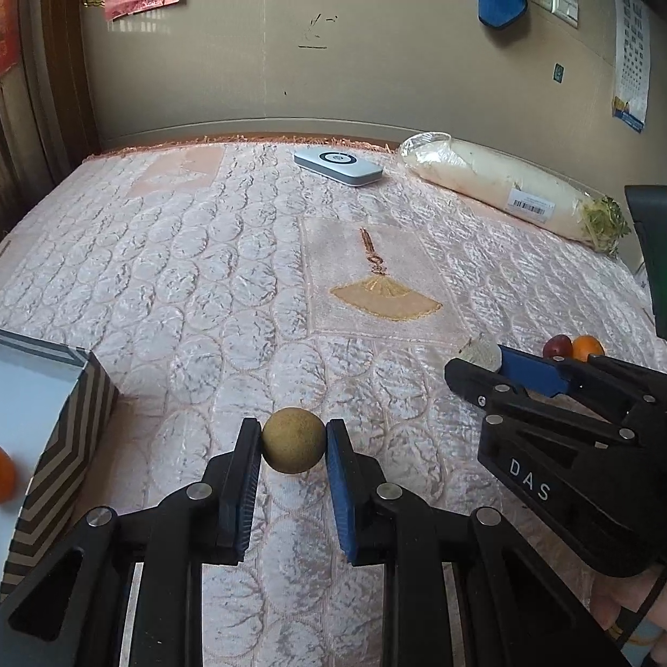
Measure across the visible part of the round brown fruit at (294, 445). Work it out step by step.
Real span: about 2.4 cm
Opposite edges: (294, 407), (294, 474)
Span in pixels = 474 - 407 = 67 px
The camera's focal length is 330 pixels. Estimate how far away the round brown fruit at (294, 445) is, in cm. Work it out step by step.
Depth = focal length * real span / span in pixels = 330 * 2.4 / 67 = 11.8 cm
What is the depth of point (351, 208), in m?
0.283
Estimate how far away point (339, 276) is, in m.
0.224
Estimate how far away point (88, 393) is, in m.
0.130
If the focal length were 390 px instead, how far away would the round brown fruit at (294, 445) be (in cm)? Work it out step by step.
Depth = focal length * real span / span in pixels = 390 * 2.4 / 67 = 14.0 cm
